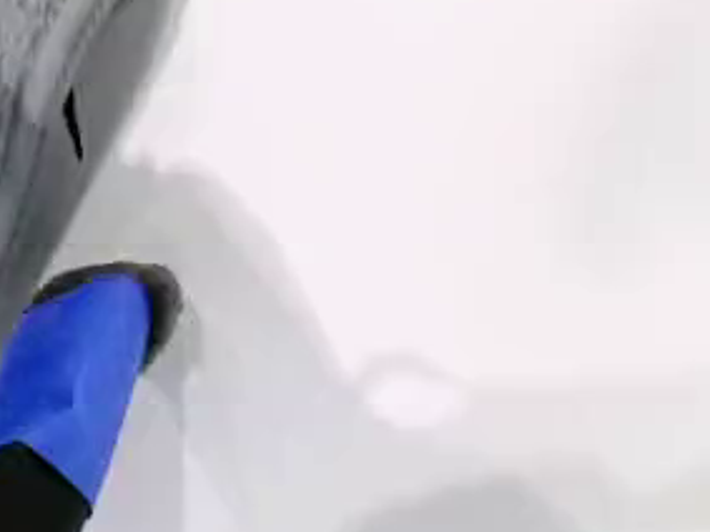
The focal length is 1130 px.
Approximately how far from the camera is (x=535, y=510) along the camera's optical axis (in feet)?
0.517

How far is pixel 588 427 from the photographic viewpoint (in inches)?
6.07

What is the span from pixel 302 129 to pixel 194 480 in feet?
0.181

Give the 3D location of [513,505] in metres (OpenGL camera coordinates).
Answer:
(0.021, -0.032, -0.158)

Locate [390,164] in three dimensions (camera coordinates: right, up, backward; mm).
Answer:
(5, 14, -156)

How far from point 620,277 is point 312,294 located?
41 millimetres

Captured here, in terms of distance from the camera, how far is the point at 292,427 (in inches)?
6.52

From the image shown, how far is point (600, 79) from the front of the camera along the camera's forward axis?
14.8 centimetres

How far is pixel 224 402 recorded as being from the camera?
16.8 cm

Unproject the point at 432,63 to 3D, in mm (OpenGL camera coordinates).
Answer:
(10, 27, -153)

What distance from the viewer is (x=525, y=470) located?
0.157 metres

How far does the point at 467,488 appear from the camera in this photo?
0.160 metres

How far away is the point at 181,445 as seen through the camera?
0.562ft

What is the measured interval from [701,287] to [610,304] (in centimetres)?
1.1

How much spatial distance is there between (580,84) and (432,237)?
28mm

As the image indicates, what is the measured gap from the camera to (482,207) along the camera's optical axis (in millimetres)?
154

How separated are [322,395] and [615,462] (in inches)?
1.56
